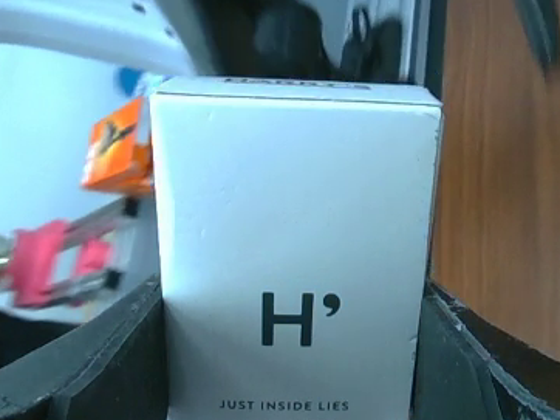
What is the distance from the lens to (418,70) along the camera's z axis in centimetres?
48.7

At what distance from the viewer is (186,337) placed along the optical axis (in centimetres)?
12.3

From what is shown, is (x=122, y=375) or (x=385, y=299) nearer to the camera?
(x=122, y=375)

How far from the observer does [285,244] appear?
0.381 ft

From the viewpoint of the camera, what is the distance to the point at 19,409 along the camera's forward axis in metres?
0.07

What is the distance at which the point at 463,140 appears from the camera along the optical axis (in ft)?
1.40

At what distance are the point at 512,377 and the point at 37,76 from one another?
1815mm

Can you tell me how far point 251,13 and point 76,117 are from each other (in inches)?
63.65

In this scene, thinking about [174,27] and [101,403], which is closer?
[101,403]

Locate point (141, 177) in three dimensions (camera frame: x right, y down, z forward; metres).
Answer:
(-0.186, -0.044, 0.827)

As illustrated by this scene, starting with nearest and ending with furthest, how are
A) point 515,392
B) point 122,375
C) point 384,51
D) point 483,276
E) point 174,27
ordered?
point 515,392
point 122,375
point 174,27
point 483,276
point 384,51

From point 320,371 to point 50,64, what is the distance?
1.78m

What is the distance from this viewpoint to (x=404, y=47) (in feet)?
1.66

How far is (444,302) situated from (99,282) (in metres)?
0.87

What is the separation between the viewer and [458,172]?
1.380 ft

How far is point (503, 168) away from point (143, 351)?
0.33 meters

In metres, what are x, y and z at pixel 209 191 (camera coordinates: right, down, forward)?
(-0.013, -0.003, 0.113)

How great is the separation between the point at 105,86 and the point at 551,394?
1.83 meters

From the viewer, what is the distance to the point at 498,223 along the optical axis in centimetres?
37.9

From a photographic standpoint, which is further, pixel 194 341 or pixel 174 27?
pixel 174 27

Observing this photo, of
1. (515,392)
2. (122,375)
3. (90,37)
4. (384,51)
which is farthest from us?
(384,51)

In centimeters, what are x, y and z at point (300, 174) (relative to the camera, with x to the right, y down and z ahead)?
(0.4, -0.7, 11.2)

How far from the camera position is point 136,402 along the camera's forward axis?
0.10 meters
